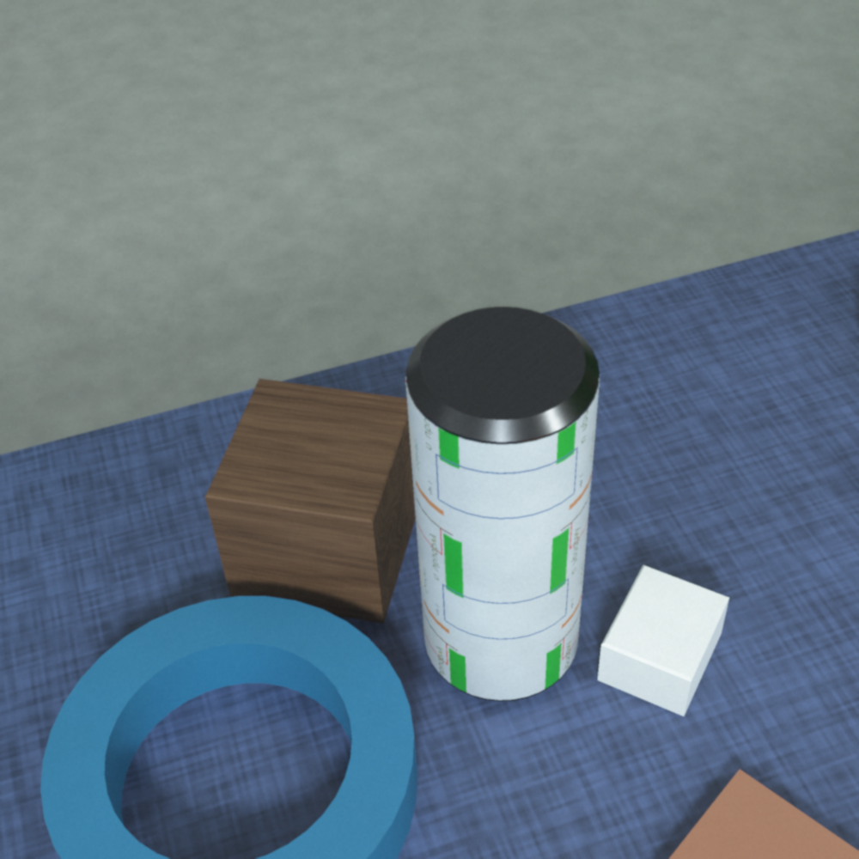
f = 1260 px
[request] From this vantage point, how far off is the can located at (502, 496)? Answer in meters.
[reply] ~0.342 m.
[request] What's the depth to the block located at (662, 639)? Answer in meters.
[reply] ~0.410 m.
[request] In this picture, how far from the camera is point (610, 595)? Answer in meters.
[reply] ~0.450 m.
[request] Depth to point (480, 557), please. Answer in meters.
[reply] ~0.363 m.
